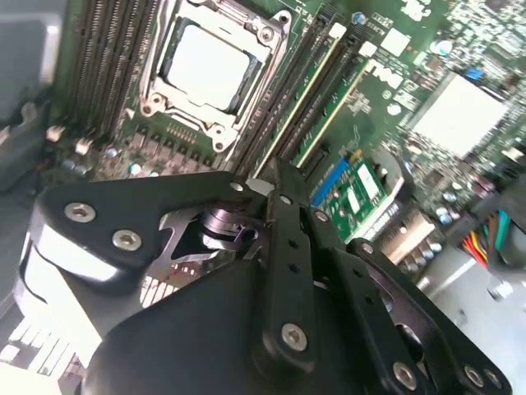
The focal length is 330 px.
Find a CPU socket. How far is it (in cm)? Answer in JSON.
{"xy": [216, 53], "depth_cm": 20.1}
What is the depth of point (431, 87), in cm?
21.2
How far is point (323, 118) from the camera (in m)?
0.203
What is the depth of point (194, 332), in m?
0.064
